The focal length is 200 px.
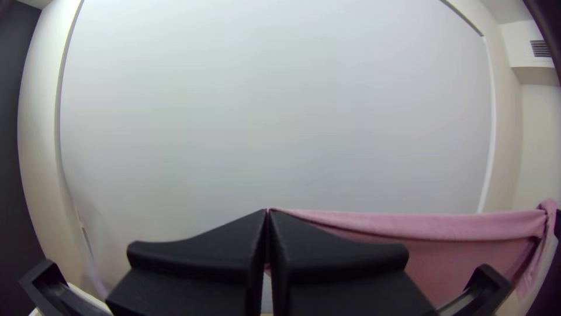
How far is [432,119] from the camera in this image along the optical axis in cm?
47.3

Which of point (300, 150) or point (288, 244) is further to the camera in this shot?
point (300, 150)

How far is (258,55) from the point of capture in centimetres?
43.7

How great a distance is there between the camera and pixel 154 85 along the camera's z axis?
0.440 m

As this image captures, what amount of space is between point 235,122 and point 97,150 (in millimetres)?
458

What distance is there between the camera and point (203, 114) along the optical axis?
462mm

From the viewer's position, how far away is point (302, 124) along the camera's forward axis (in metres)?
0.474

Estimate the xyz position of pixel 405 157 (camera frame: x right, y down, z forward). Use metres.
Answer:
(0.411, -0.014, 0.495)

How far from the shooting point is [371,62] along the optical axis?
0.442 m

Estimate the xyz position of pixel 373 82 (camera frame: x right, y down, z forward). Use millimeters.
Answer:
(285, -210, 453)

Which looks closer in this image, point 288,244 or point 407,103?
point 288,244

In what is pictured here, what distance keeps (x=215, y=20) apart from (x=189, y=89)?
0.197m

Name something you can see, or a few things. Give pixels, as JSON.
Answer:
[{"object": "shirt", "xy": [467, 227]}]

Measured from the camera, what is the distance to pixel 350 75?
449 millimetres

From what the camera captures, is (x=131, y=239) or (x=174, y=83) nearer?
(x=174, y=83)

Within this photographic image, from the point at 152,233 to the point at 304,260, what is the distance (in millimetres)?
639

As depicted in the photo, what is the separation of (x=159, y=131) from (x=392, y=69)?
661 millimetres

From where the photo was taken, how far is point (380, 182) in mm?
509
